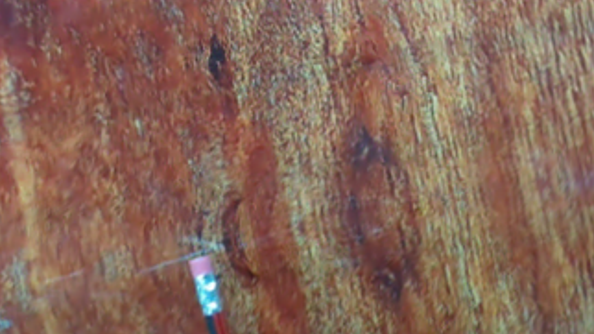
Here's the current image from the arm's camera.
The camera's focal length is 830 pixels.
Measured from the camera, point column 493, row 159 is 13.6 in away.
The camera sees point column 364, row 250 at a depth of 13.7 in.
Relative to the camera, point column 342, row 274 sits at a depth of 13.7 in.
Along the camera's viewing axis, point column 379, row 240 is 13.6 in out.
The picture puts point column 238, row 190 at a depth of 13.7 in.
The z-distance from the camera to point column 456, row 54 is 13.6 in.
